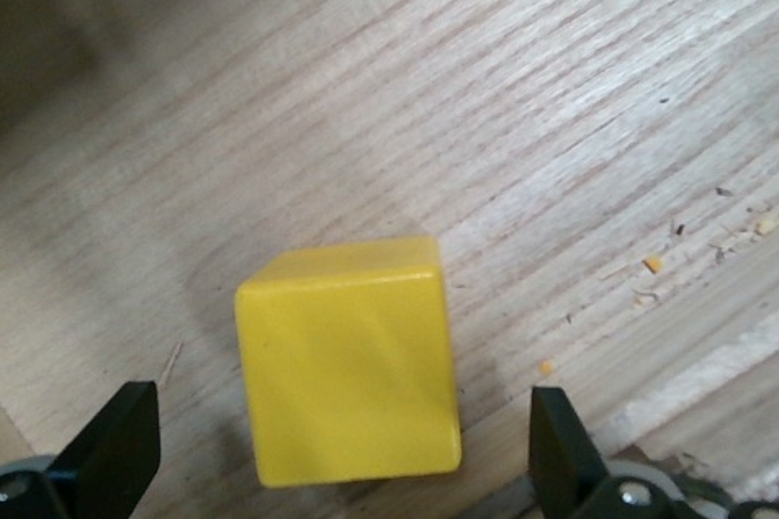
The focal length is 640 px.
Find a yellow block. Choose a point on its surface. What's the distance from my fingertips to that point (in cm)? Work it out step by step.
Where the fingertips would meet: at (350, 401), depth ≈ 16.4 cm
Yellow block: at (342, 323), depth ≈ 14.5 cm
Ahead = object depth − fingertip depth = 14.5 − 16.4 = -1.9 cm
Right of the fingertips ≈ 0.0 cm
Down from the fingertips ≈ -2.5 cm
Total distance = √(ahead² + right² + down²) = √((-1.9)² + 0.0² + (-2.5)²) = 3.1 cm
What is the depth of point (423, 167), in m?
0.192
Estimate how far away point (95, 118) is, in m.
0.196
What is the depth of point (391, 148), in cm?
19.2
